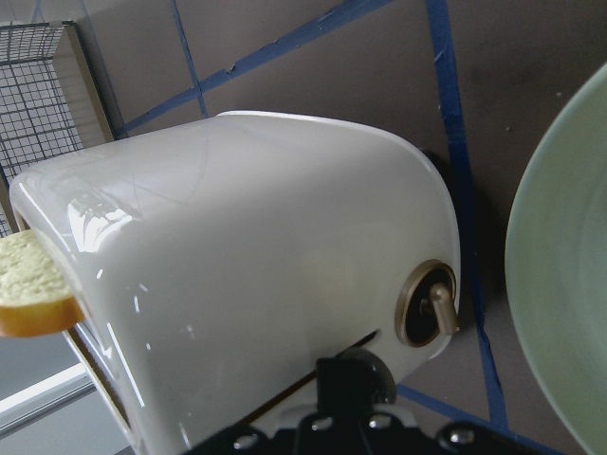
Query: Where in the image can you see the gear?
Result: no gear in this image
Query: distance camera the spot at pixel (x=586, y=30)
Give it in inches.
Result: 5.9
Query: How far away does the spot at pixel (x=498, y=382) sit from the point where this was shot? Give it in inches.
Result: 9.1
